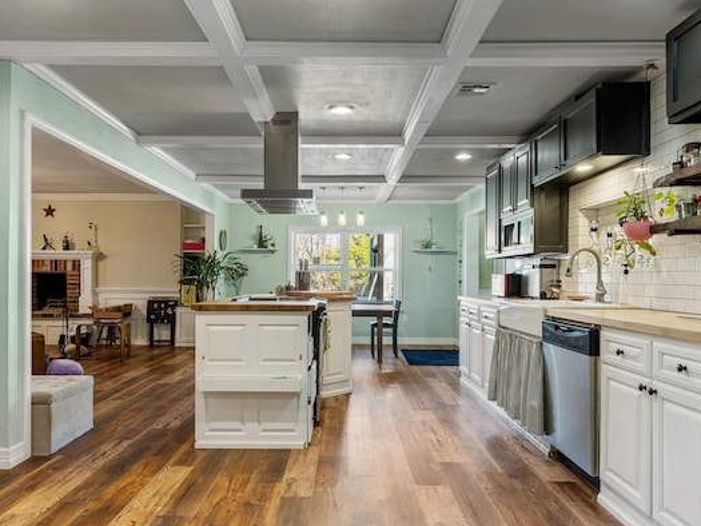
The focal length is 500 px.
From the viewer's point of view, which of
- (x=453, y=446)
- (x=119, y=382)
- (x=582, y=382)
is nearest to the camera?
(x=582, y=382)

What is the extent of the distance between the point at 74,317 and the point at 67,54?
5687 mm

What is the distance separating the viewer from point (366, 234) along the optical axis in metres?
8.74

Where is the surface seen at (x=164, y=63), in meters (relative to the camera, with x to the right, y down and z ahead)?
(-1.11, -1.19, 2.97)

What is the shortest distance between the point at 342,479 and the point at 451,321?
20.0ft

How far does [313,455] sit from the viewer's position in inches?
125

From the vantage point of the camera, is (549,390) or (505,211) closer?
(549,390)

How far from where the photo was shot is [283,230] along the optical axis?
28.2 feet

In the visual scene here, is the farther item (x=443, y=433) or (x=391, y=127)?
(x=391, y=127)

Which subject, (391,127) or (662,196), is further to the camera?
(391,127)

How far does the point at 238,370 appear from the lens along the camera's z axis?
334cm

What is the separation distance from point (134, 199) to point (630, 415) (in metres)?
7.82

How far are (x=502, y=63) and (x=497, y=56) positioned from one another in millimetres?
83

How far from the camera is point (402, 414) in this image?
4.14 meters

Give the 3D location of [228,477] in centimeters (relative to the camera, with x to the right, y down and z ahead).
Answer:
(-70, 123, 283)

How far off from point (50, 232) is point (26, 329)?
19.3ft

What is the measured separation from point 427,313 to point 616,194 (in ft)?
17.3

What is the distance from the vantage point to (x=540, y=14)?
256 centimetres

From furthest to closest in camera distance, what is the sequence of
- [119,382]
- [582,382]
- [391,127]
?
[119,382]
[391,127]
[582,382]

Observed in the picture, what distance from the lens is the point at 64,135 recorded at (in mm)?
3540

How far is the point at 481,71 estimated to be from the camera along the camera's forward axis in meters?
3.21

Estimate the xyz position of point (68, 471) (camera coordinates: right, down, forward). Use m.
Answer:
(-1.64, 1.22, 2.87)

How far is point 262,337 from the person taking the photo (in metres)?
3.37
